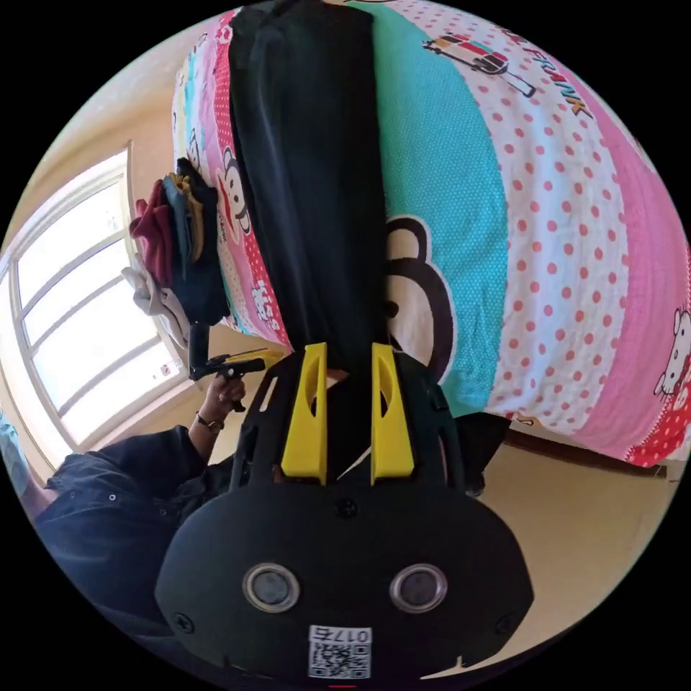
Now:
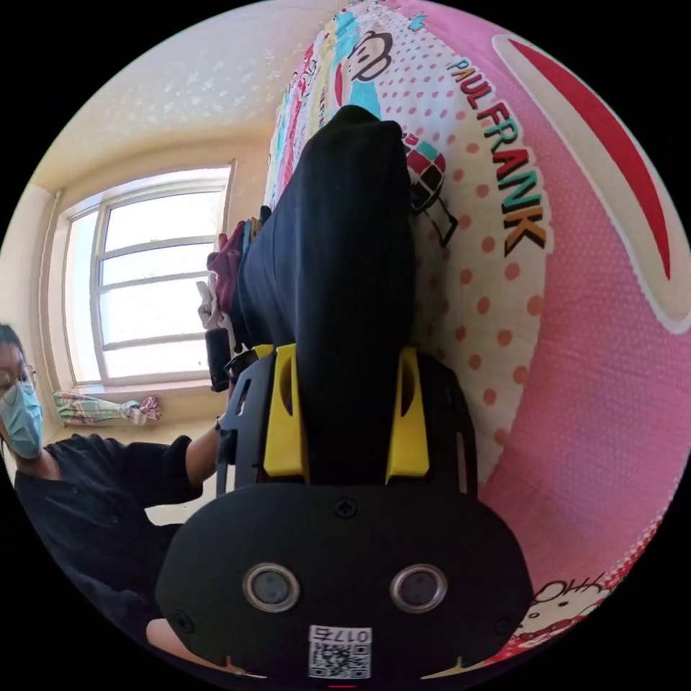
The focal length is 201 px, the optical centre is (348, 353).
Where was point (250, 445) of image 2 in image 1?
on the gripper
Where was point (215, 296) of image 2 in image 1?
[148, 274]
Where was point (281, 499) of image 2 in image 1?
on the gripper
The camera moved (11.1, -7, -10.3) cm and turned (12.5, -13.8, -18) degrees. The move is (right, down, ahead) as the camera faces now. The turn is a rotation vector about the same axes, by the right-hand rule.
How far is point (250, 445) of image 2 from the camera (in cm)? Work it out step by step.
Same point in image 1: it moves with the camera, so can't triangulate
Depth by eye ≈ 6.5 cm
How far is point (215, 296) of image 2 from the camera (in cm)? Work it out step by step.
Same point in image 1: (148, 274)
Lens distortion: too large to triangulate
Depth by eye ≈ 66.9 cm
